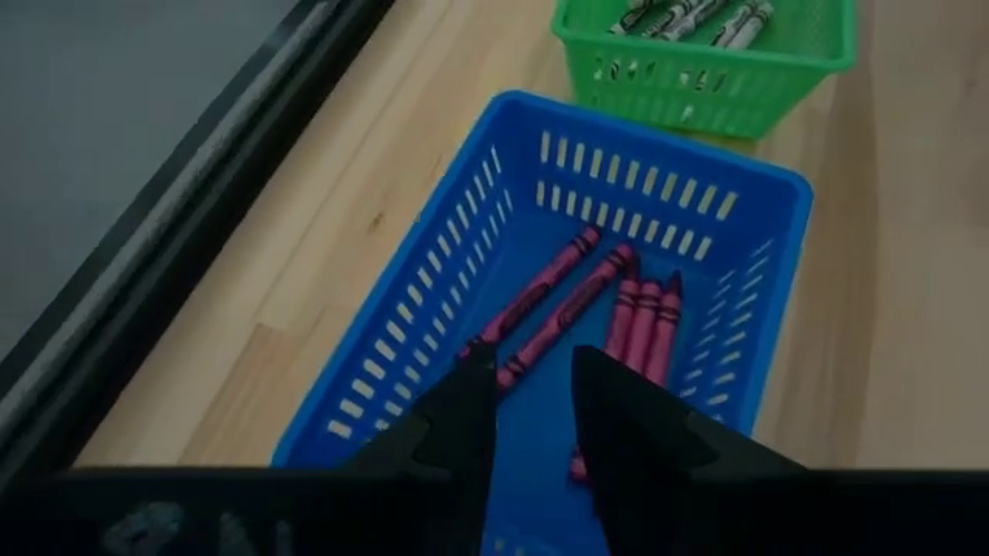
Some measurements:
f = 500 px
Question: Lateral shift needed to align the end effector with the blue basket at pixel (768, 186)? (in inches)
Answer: 3.1 in right

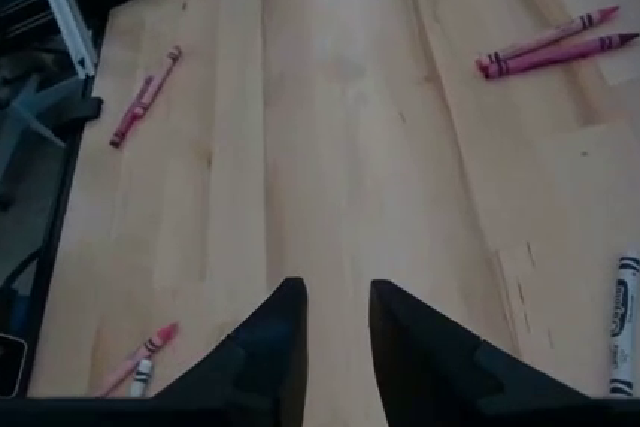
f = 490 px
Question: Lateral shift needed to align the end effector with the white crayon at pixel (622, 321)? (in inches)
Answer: 5.7 in right

